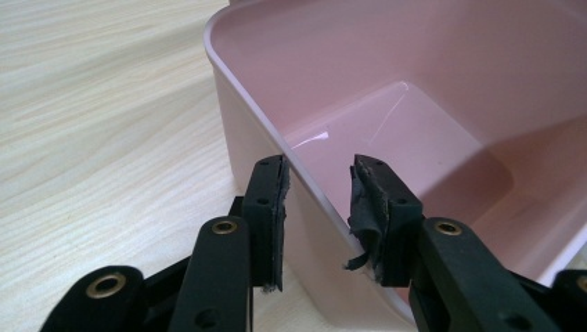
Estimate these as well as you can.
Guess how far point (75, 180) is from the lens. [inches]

The depth is 8.8 in.

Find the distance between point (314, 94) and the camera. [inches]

Roughly 9.6 in from the viewpoint.

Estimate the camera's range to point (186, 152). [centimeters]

Roughly 24.3 cm from the viewpoint.

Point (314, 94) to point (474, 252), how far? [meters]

Close to 0.198 m.

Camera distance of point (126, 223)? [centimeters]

21.1 cm.

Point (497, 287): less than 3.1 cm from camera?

no

